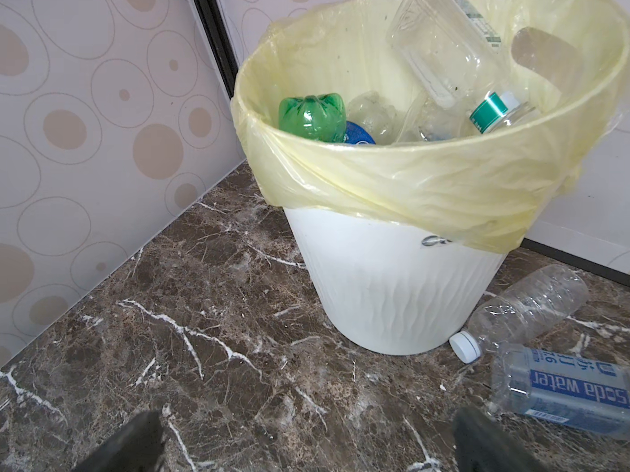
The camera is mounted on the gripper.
Operator: Which direction, left or right, is a sideways-moving arm going if it passes over the liner before the green bottle near <312, 118>?
Robot: left
Operator: To reach the liner from the image centre, should the gripper move away from or towards the image's left edge?
Robot: away from
Operator: Would the camera flash's light be stronger by the time it reached the green bottle near <312, 118> than at the liner?
Robot: no
